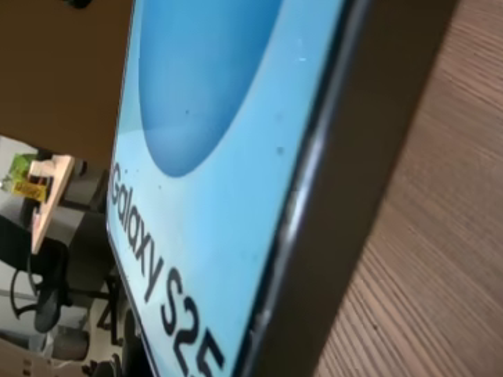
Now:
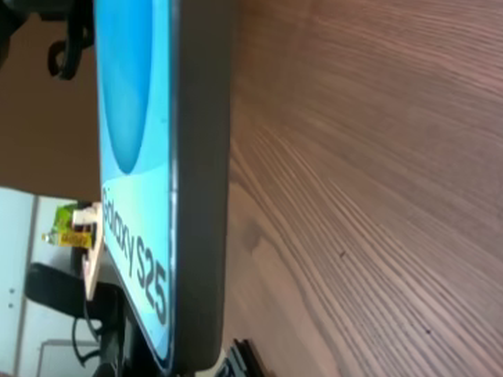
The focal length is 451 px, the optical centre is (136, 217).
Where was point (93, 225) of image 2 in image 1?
[50, 179]
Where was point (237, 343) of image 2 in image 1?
hidden
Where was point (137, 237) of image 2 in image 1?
moved
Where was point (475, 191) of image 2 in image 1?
[450, 198]
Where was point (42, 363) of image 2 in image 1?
out of view
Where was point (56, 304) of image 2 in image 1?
out of view
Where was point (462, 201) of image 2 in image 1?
[434, 206]
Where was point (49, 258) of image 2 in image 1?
out of view
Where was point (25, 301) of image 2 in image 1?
out of view
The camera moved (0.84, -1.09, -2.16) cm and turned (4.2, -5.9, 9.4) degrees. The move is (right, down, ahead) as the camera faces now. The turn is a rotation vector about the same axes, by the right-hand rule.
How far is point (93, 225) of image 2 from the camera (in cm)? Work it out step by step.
Match in image 1: (50, 179)
Lens distortion: small
Corrected for the turn = (50, 179) rotated by (-4.2, 5.9, -9.4) degrees = (95, 223)
Shift in x = 95 - 93 = 2 px, too small to triangulate
Depth ≈ 208.4 cm
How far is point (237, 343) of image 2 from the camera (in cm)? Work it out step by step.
Match in image 1: hidden, so can't triangulate
Depth ≈ 55.4 cm
